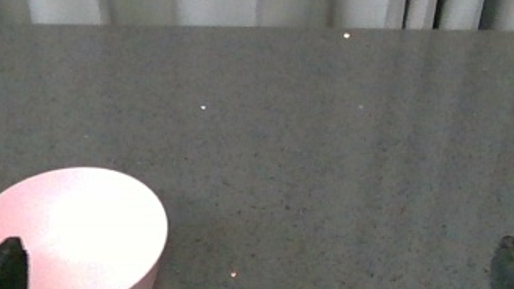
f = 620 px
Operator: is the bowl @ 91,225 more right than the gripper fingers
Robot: No.
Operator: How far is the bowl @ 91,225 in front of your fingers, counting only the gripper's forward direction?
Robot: 27.0cm.
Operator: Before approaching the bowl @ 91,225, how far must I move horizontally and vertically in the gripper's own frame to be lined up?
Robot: Left: 9.3cm, down: 22.2cm.
